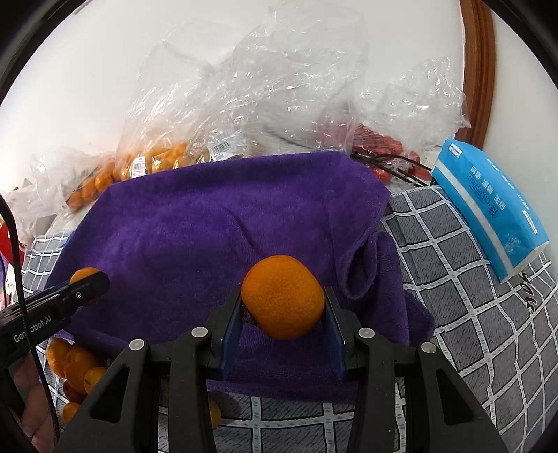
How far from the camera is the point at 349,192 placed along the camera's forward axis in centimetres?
18.0

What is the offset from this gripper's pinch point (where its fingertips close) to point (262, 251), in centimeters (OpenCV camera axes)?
(-1.8, -2.5, 4.4)

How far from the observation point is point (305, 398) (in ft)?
0.303

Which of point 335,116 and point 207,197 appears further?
point 207,197

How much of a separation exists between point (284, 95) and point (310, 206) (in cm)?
12.5

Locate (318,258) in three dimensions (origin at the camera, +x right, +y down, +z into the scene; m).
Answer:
(0.027, 0.016, 0.164)

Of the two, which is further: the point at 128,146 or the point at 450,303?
the point at 128,146

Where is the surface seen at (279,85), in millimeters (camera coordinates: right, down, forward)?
(-4, -163, 189)

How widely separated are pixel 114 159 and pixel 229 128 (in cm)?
28.7

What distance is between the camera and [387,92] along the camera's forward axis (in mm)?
267

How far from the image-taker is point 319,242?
17.4 cm

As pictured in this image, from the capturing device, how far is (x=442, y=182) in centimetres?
19.3

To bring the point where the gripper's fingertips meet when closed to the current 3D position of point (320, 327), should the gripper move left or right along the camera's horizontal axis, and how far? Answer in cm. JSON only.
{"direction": "right", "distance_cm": 2.2}

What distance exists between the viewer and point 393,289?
0.108m

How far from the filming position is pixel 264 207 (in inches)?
8.32

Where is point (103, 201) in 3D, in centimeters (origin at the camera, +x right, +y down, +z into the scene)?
(-24.9, -4.9, 21.7)

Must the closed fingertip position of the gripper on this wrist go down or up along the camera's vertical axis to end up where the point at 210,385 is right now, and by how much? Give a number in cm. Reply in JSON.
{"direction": "down", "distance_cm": 5.0}

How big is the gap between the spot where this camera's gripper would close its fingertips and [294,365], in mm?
43

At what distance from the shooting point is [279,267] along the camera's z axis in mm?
103

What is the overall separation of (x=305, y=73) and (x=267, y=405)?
0.273 metres

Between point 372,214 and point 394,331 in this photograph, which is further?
point 372,214

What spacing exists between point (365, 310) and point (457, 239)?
12.2 centimetres

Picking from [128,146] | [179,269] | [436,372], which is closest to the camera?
[436,372]

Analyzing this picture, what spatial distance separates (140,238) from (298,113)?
221 millimetres

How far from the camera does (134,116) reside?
250mm

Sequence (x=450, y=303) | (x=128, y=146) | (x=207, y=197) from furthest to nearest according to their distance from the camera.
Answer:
(x=128, y=146)
(x=207, y=197)
(x=450, y=303)

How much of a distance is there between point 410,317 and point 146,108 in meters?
0.415
